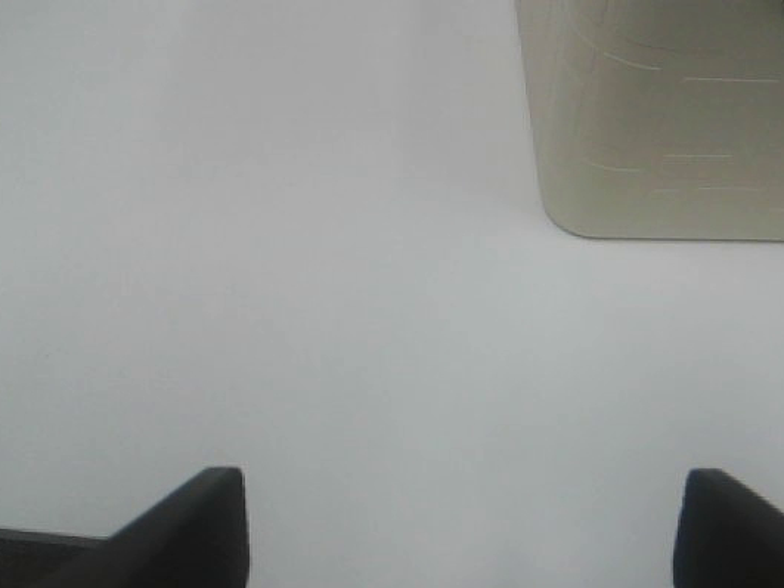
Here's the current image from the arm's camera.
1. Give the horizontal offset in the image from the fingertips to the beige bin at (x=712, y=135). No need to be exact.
Right by 13 cm.
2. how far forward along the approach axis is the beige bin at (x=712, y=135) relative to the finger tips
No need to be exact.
28 cm.
